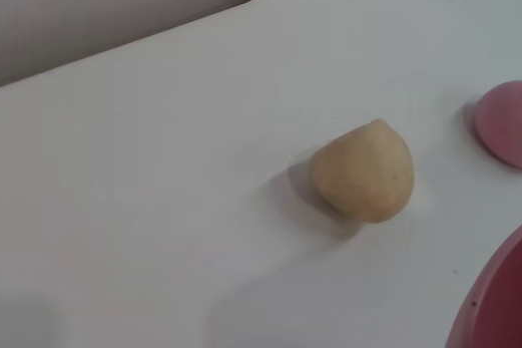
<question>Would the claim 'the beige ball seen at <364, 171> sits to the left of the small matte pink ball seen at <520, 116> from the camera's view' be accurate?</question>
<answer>yes</answer>
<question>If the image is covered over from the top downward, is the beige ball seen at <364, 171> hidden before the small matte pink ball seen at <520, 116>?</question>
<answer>no</answer>
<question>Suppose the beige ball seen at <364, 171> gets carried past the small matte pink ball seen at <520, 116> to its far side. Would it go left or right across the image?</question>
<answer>right</answer>
